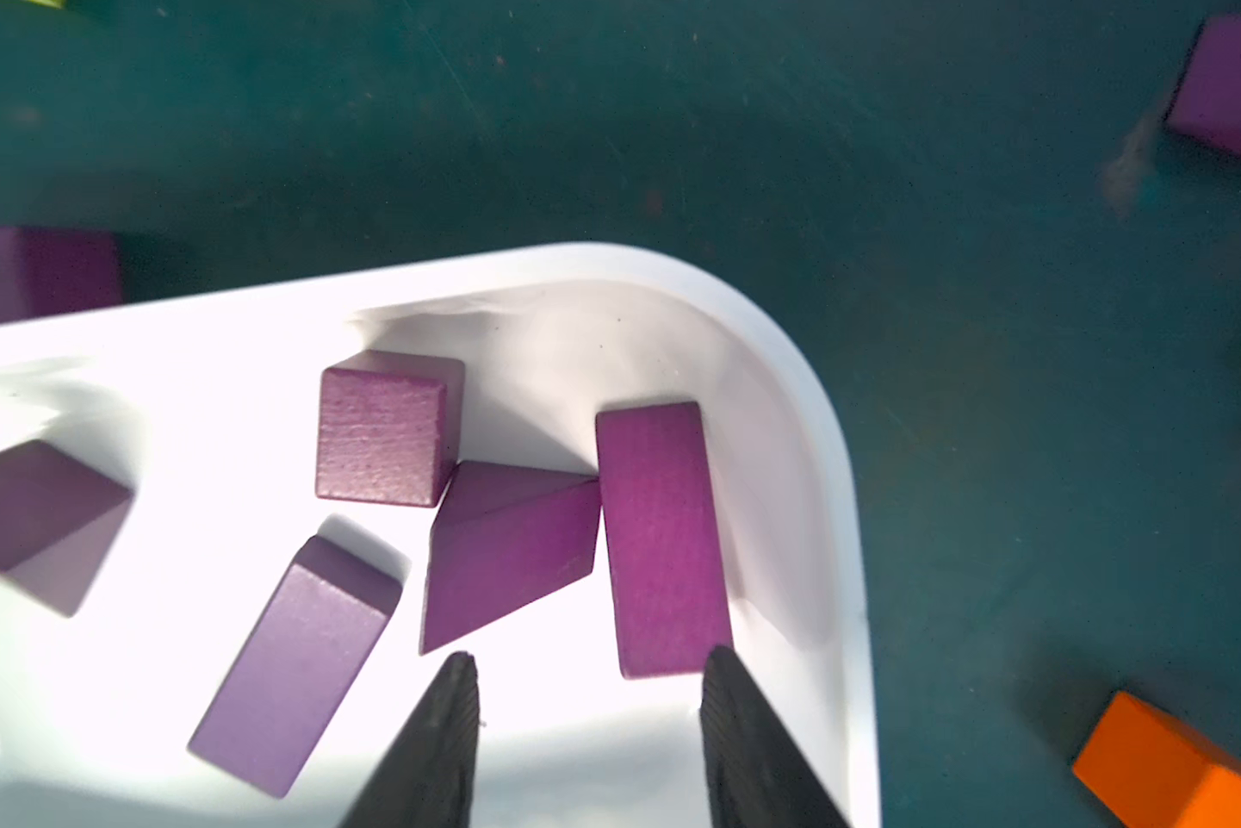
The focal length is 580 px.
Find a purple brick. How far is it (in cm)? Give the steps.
Pixel: (282, 693)
Endpoints: (247, 640), (344, 695)
Apparent span = sqrt((344 - 247)**2 + (695 - 640)**2) = 112 px
Actual span ~ 2.9 cm
Depth = focal length * actual span / apparent span = 580 * 2.9 / 112 = 15.0 cm
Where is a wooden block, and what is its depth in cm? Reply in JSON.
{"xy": [1177, 789], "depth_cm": 16.4}
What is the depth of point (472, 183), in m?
0.159
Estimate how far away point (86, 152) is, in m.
0.154
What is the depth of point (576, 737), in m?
0.177
